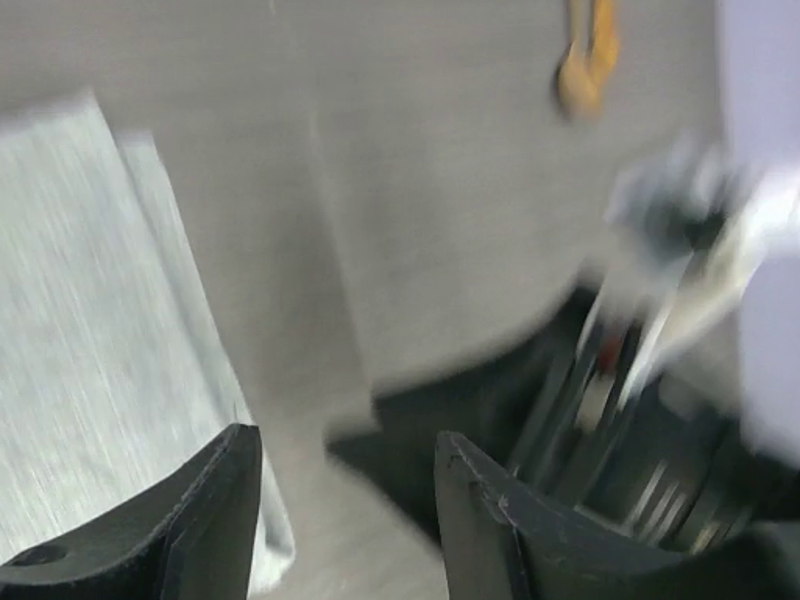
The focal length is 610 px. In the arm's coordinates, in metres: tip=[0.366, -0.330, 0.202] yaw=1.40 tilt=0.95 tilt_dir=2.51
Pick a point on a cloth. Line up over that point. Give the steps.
Cloth: pixel (44, 365)
Where the gripper would land: (155, 381)
Error right in the image ≈ -0.049 m
Error up in the image ≈ 0.010 m
Image right, in the arm's axes = (cos(yaw), sin(yaw)) = (cos(1.40), sin(1.40)) = (0.170, 0.985)
Image up, in the arm's axes = (-sin(yaw), cos(yaw)) = (-0.985, 0.170)
Move = error right * image right + error up * image up = -0.049 * (0.170, 0.985) + 0.010 * (-0.985, 0.170) = (-0.018, -0.047) m
New position = tip + move = (0.366, -0.330) + (-0.018, -0.047) = (0.348, -0.377) m
Distance to move = sqrt((-0.018)^2 + (-0.047)^2) = 0.050 m
Lined up before the move (within 0.02 m)? 0.050 >= 0.02, so no
